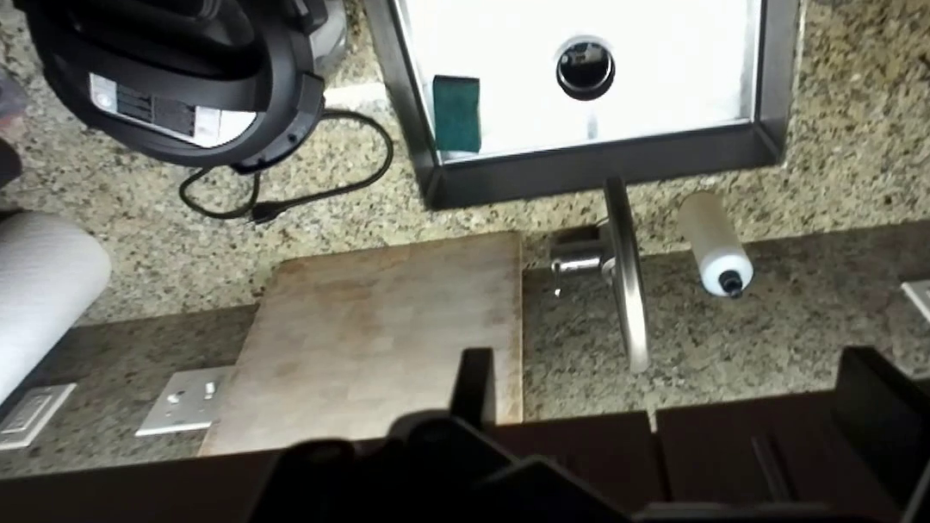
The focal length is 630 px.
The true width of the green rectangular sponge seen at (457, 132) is 2.7 inches.
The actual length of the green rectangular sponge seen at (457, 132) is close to 4.4 inches.
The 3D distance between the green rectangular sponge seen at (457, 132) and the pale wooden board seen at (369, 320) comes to 13.6 inches.
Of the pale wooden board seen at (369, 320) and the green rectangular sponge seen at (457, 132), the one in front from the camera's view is the pale wooden board.
